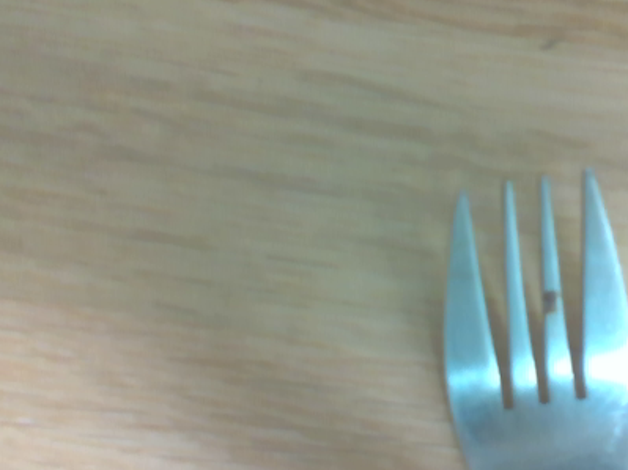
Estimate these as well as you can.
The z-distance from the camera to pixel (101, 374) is 14.9 cm.
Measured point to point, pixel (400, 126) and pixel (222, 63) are 2.9 cm apart.
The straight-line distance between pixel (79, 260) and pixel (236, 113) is 3.3 cm.
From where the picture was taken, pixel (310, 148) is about 14.6 cm away.
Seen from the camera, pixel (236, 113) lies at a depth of 14.6 cm.
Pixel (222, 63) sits 14.6 cm from the camera.
